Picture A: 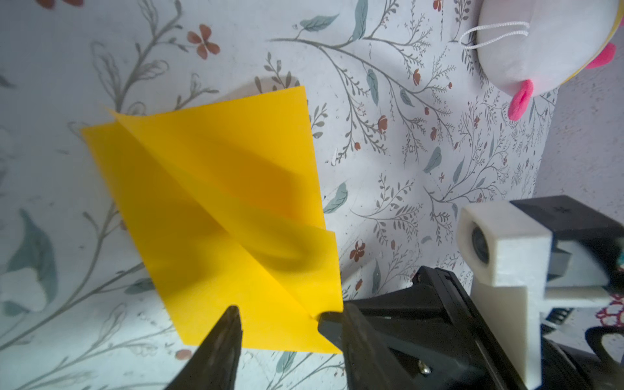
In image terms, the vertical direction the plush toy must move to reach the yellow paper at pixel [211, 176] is down.
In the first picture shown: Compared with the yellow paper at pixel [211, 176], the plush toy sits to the right in the photo.
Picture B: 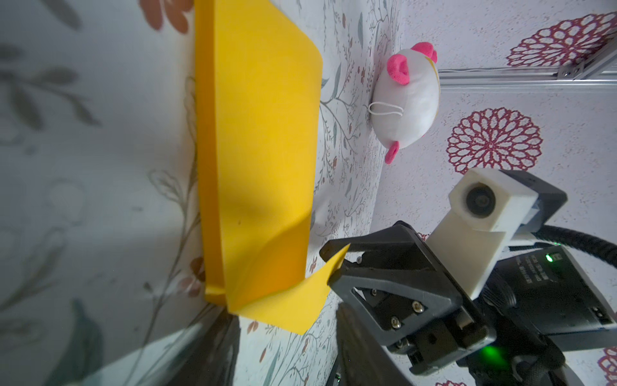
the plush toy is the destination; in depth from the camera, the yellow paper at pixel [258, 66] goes farther
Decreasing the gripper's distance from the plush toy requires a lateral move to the right.
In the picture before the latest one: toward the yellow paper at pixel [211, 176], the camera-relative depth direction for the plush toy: closer
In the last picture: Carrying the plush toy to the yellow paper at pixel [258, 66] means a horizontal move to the left in the frame.
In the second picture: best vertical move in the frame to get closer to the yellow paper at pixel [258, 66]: up
